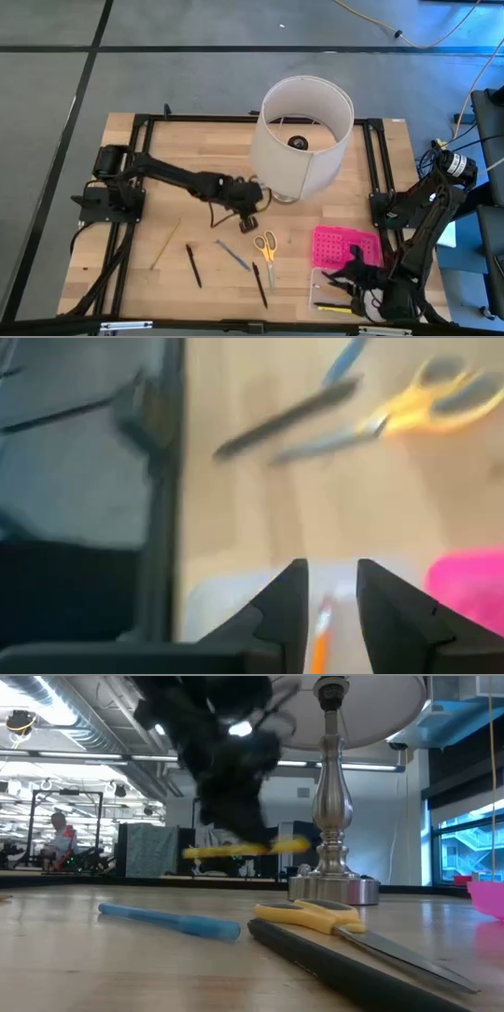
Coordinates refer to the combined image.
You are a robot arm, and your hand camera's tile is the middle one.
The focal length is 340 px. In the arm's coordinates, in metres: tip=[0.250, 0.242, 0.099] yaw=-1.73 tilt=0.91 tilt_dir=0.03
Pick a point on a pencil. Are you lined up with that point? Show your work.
Pencil: pixel (317, 653)
Spot straight below the gripper: (361, 650)
Offset right in the picture ~ -0.026 m
Offset up in the picture ~ -0.001 m
Picture right, in the arm's axes = (cos(yaw), sin(yaw)) = (cos(-1.73), sin(-1.73)) = (-0.159, -0.987)
Picture up, in the arm's axes = (-sin(yaw), cos(yaw)) = (0.987, -0.159)
Move = offset right * picture right + offset up * picture up = -0.026 * (-0.159, -0.987) + (-0.001) * (0.987, -0.159) = (0.003, 0.026) m
New position = tip + move = (0.250, 0.242) + (0.003, 0.026) = (0.253, 0.268) m
Distance to move = sqrt(0.003**2 + 0.026**2) = 0.026 m
Lined up (within 0.02 m)? 0.026 >= 0.02, so no
